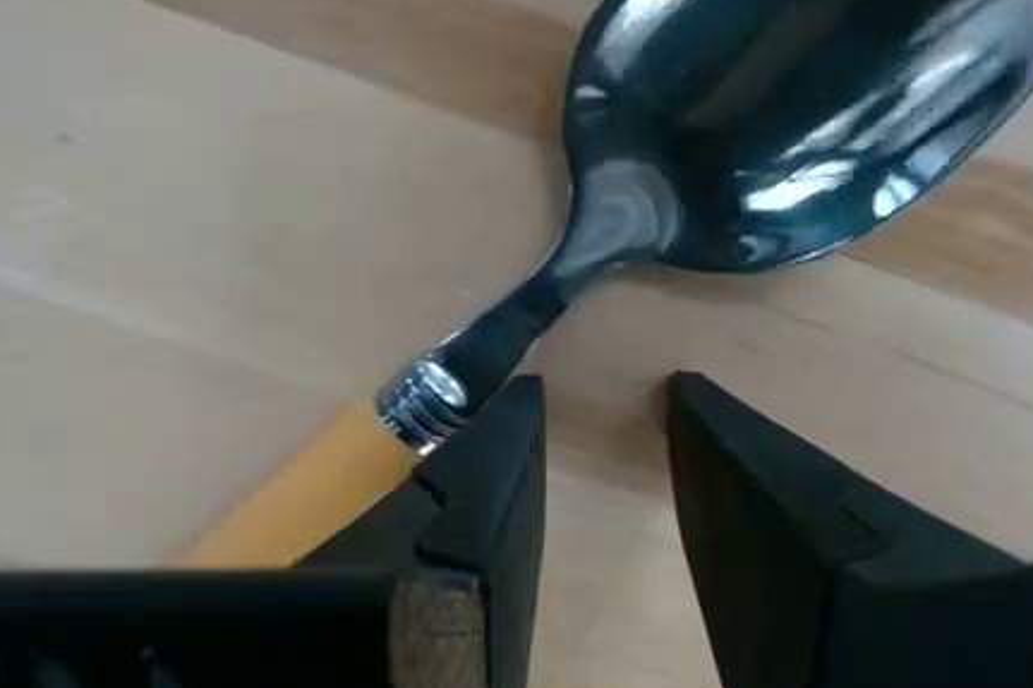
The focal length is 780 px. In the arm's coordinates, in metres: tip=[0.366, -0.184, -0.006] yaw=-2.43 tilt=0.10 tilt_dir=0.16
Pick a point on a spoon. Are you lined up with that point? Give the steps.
Spoon: pixel (849, 10)
Where the gripper would land: (617, 405)
Gap right in the picture ≈ 0.024 m
Gap up in the picture ≈ 0.052 m
Picture right, in the arm's axes = (cos(yaw), sin(yaw)) = (cos(-2.43), sin(-2.43)) = (-0.757, -0.653)
Picture up, in the arm's axes = (-sin(yaw), cos(yaw)) = (0.653, -0.757)
Move = gap right * picture right + gap up * picture up = 0.024 * (-0.757, -0.653) + 0.052 * (0.653, -0.757) = (0.016, -0.055) m
Target = tip + move = (0.366, -0.184) + (0.016, -0.055) = (0.382, -0.239) m
Distance to move = sqrt(0.016^2 + (-0.055)^2) = 0.057 m
Lined up (within 0.02 m)? 0.057 >= 0.02, so no
